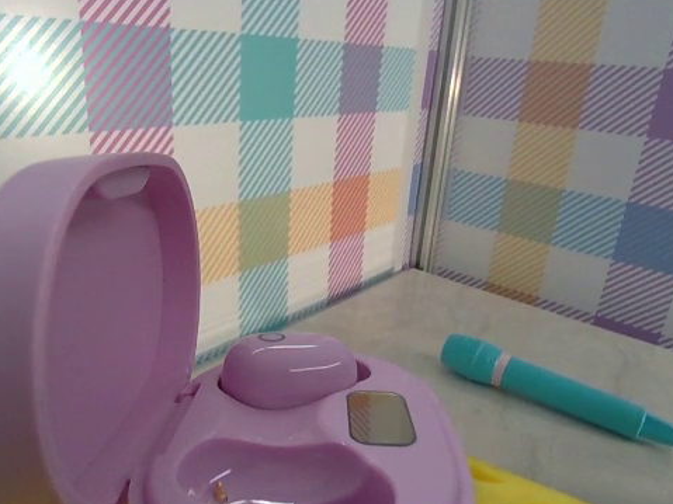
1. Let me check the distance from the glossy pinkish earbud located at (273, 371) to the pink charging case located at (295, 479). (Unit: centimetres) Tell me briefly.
approx 1.9cm
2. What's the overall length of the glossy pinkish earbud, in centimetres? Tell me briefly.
close to 2.2cm
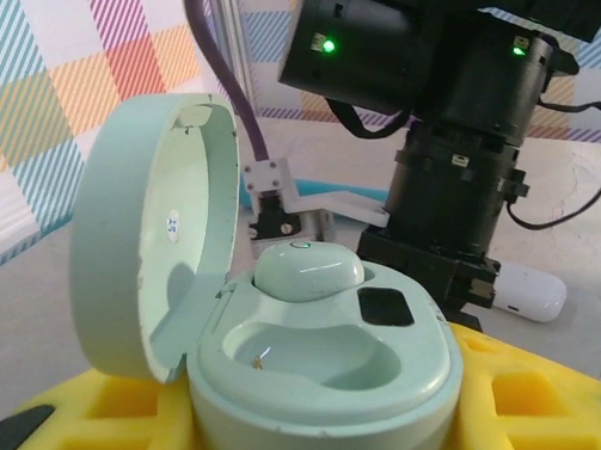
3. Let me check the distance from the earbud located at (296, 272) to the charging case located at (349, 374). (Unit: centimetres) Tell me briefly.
approx 2.2cm
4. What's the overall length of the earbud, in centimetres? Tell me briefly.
close to 2.0cm
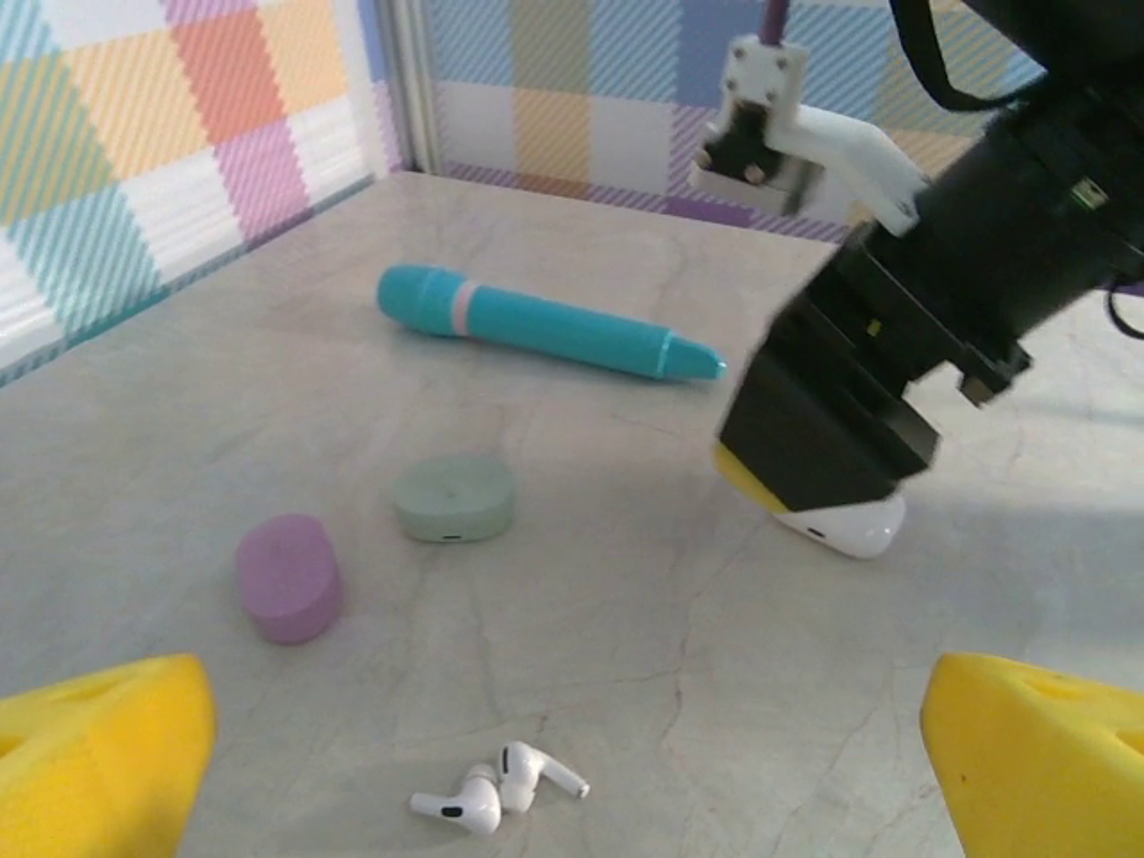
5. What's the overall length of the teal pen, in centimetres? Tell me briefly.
close to 23.1cm
